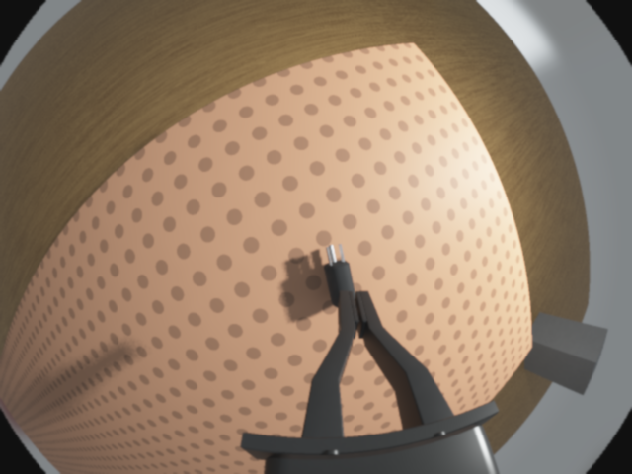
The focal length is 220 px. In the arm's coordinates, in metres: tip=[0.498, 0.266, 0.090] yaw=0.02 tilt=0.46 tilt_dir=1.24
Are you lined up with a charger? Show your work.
Charger: at (338, 275)
Going straight down, the gripper lands at: (318, 272)
Offset right in the picture ≈ 0.013 m
Offset up in the picture ≈ 0.003 m
Picture right, in the arm's axes = (cos(yaw), sin(yaw)) = (cos(0.02), sin(0.02)) = (1.000, 0.020)
Picture up, in the arm's axes = (-sin(yaw), cos(yaw)) = (-0.020, 1.000)
Move = offset right · picture right + offset up · picture up = 0.013 · (1.000, 0.020) + 0.003 · (-0.020, 1.000) = (0.013, 0.003) m
Target = tip + move = (0.498, 0.266) + (0.013, 0.003) = (0.511, 0.269) m
Length of the move = √(0.013² + 0.003²) = 0.013 m
Lined up (within 0.02 m)? 0.013 < 0.02, so yes
